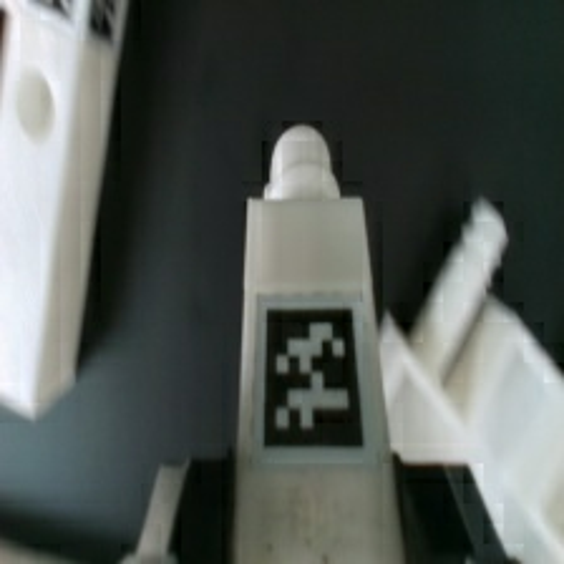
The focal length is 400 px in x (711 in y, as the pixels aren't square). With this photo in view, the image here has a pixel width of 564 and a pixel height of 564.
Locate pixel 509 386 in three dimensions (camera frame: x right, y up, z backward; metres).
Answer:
(0.103, -0.028, -0.184)

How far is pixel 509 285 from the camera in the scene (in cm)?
19.5

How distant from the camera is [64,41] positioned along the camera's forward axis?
0.174 m

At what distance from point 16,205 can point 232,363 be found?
0.354 ft

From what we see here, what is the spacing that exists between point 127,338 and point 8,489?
0.287 ft

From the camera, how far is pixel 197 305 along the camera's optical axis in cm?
20.3

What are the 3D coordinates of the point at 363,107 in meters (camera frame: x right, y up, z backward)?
(0.038, 0.046, -0.193)

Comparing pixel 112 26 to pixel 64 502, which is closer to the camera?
pixel 112 26

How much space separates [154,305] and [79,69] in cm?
7.0

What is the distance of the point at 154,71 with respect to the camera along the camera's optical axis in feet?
0.641

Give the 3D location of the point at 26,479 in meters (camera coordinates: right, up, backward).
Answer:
(-0.143, -0.063, -0.220)

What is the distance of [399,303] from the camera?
199 millimetres

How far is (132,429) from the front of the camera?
0.695ft

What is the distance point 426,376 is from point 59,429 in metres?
0.193

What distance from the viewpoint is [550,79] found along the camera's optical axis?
0.618 ft

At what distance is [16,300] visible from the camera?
0.611 feet

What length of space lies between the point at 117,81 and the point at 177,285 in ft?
0.210

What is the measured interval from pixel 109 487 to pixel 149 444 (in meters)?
0.027

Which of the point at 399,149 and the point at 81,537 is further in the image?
the point at 81,537

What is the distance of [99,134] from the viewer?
0.196 metres
